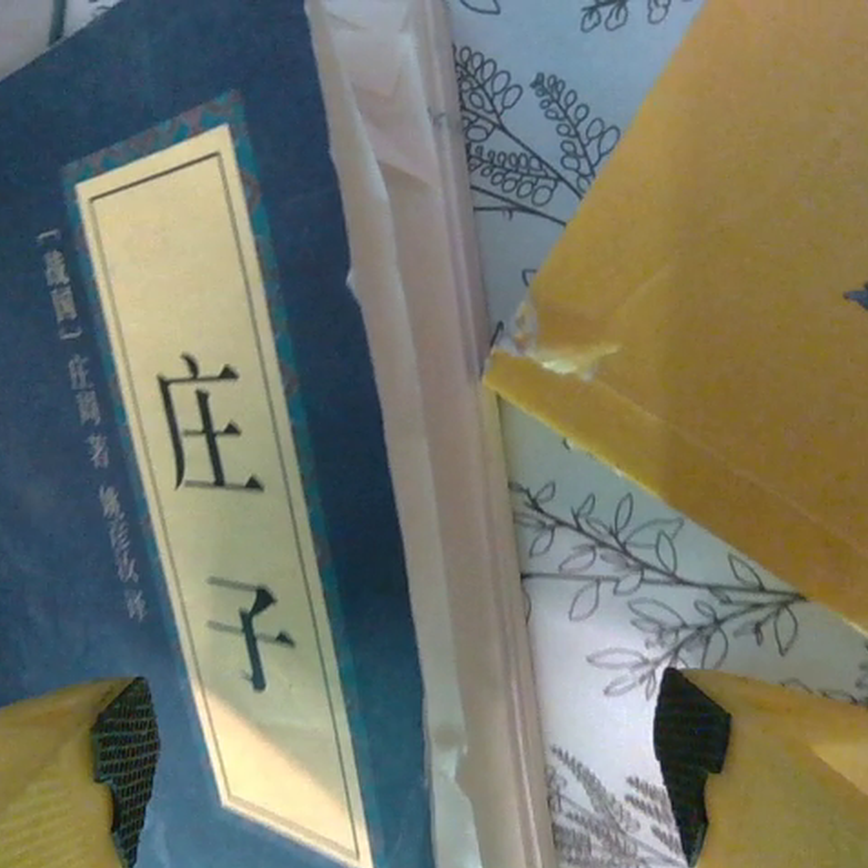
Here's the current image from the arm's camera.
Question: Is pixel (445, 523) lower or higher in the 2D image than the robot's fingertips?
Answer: Pixel (445, 523) is higher in the 2D image.

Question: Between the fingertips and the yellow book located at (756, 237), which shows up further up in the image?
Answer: The yellow book located at (756, 237) is further up in the image.

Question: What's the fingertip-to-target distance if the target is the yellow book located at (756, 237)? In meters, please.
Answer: 0.070 meters away.

